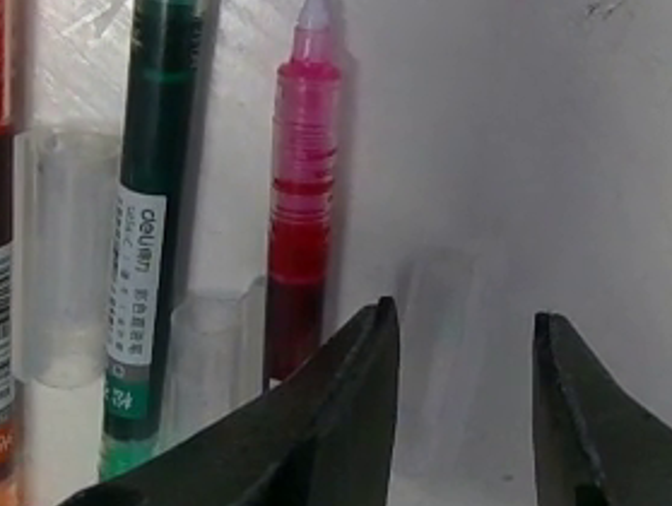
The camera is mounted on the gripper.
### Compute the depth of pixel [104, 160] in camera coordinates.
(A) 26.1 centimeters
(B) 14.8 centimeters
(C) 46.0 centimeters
(B)

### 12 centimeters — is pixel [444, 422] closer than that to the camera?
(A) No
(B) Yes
(A)

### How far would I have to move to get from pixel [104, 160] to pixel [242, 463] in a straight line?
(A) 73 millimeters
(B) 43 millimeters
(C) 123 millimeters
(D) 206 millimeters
(A)

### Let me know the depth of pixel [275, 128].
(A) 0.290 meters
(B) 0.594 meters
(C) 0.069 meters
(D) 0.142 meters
(D)

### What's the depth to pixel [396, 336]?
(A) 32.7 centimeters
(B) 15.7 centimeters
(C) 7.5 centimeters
(B)

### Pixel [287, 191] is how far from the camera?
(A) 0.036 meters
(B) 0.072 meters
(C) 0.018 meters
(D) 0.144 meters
(D)

